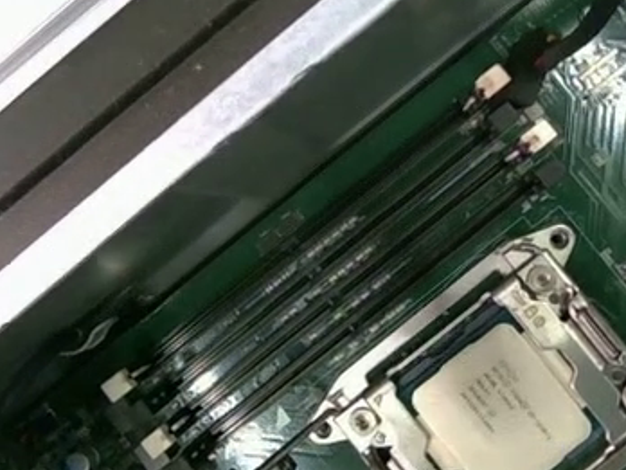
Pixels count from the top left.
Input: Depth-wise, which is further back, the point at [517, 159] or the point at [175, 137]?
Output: point at [517, 159]
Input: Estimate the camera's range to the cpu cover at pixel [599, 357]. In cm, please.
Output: 21.1
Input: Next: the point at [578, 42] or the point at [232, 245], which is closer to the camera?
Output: point at [578, 42]
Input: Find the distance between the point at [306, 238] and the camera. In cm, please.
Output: 22.5
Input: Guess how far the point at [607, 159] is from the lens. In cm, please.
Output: 21.4
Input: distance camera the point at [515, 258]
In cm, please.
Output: 21.6
